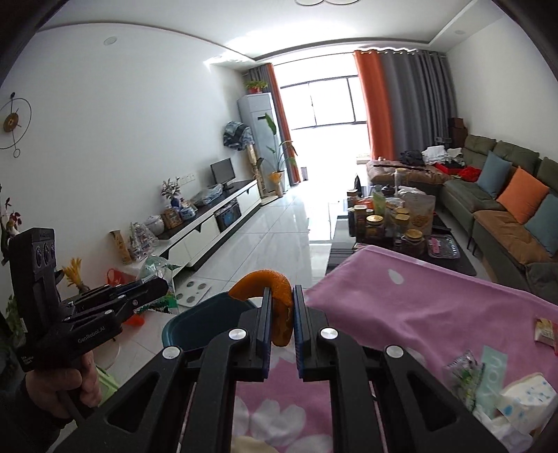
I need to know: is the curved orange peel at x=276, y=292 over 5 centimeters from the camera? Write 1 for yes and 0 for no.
1

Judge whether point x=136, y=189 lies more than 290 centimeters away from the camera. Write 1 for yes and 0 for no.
0

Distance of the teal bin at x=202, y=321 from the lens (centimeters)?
roughly 42 centimeters

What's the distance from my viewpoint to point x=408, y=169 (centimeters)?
roughly 202 centimeters

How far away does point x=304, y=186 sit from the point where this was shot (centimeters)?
roughly 362 centimeters

